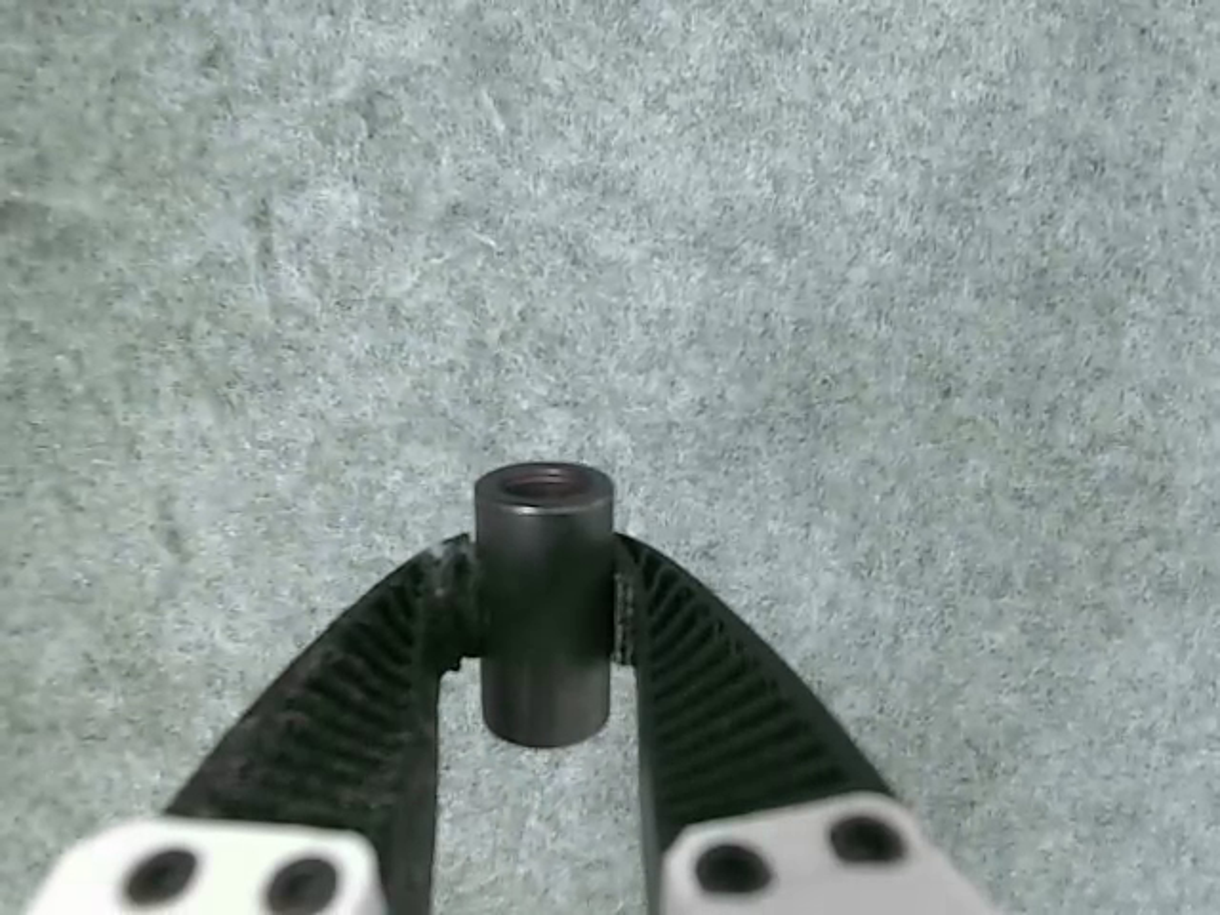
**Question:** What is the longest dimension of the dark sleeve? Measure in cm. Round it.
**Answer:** 4 cm.

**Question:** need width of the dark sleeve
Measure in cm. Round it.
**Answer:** Best guess: 2 cm.

